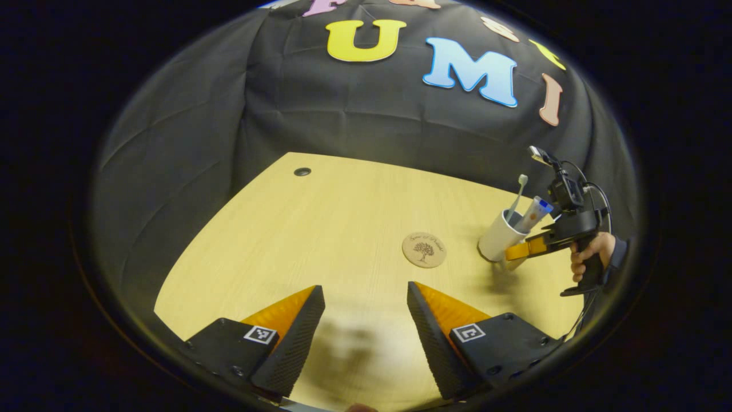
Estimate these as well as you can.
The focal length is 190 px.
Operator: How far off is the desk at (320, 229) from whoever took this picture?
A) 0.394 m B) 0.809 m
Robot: A) 0.394 m
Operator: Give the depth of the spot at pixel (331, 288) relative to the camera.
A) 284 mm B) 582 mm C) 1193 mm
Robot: A) 284 mm
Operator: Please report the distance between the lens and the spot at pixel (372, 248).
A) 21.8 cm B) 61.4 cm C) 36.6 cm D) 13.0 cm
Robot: C) 36.6 cm
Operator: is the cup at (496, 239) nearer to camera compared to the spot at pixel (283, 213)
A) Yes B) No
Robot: A) Yes
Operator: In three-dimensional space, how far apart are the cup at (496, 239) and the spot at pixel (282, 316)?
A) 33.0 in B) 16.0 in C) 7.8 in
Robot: B) 16.0 in
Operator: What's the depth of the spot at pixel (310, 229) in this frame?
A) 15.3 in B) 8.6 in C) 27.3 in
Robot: A) 15.3 in
